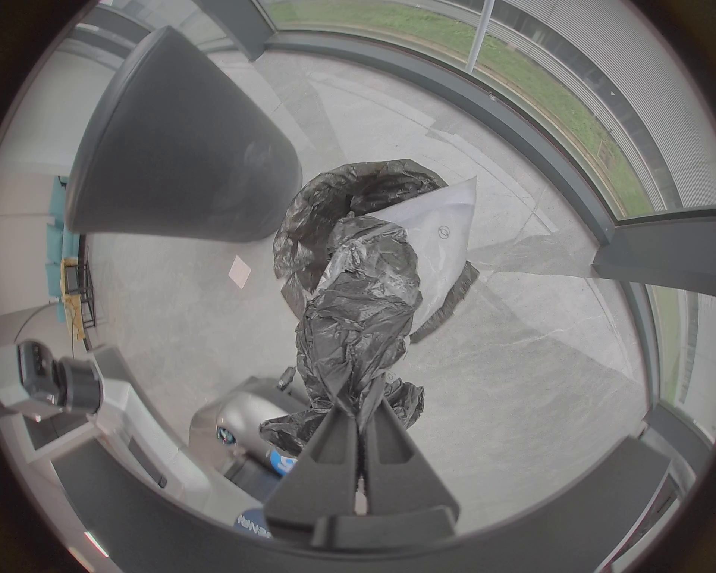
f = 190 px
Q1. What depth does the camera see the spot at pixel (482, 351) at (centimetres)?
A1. 42.4 cm.

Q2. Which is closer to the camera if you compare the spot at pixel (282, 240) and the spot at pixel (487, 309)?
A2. The spot at pixel (282, 240).

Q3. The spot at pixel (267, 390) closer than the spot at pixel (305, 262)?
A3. No.

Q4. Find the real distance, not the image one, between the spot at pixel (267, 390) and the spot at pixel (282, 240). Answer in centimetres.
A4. 31.1 cm.

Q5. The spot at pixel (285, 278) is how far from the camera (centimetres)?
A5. 23.5 cm.

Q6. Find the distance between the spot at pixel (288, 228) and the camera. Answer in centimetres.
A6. 22.9 cm.

